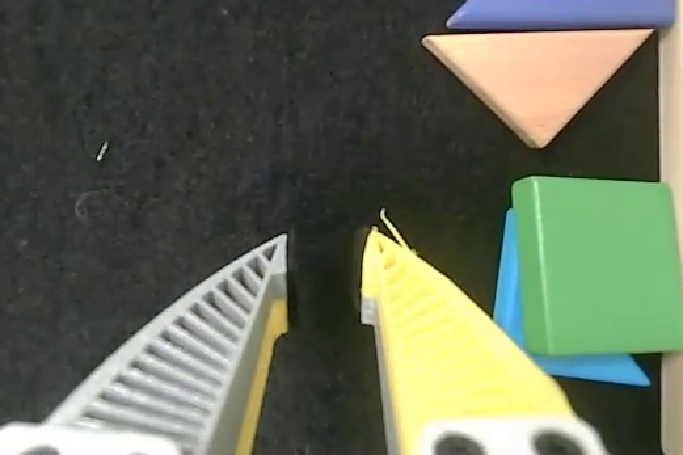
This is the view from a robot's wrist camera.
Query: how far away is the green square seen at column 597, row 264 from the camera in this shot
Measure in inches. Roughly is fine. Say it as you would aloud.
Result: five inches
